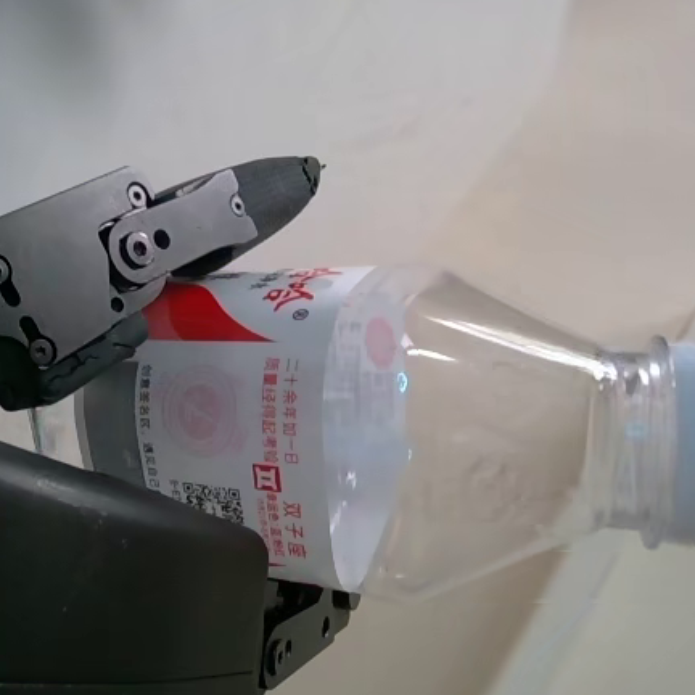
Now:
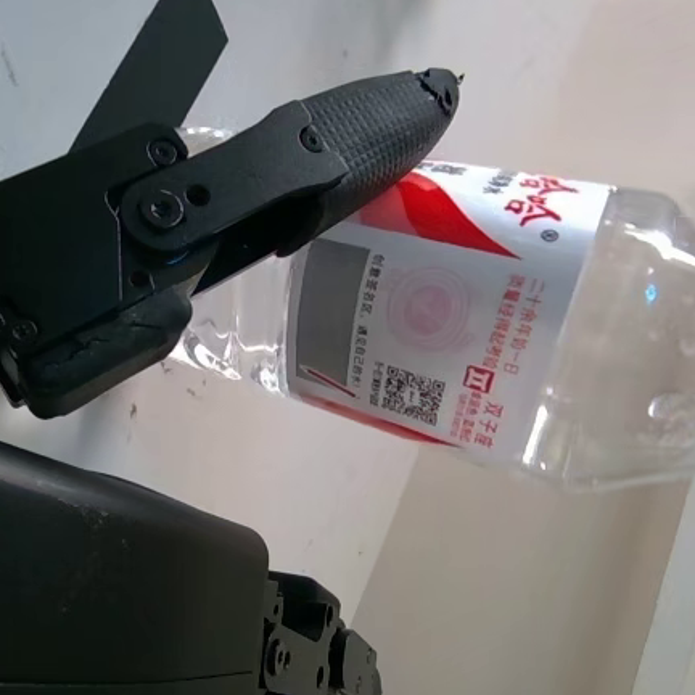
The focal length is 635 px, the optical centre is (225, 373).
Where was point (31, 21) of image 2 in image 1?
out of view
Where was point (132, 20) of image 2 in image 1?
out of view
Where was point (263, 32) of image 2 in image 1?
out of view
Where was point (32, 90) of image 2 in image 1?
out of view
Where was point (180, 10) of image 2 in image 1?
out of view
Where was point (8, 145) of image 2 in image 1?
out of view
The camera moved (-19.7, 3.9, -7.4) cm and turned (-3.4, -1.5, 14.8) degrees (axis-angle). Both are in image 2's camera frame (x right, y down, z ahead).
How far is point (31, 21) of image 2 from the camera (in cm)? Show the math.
Same point in image 1: out of view, so can't triangulate
Depth by eye ≈ 12.6 cm
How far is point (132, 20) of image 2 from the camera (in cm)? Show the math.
Same point in image 1: out of view, so can't triangulate
Depth by eye ≈ 15.0 cm
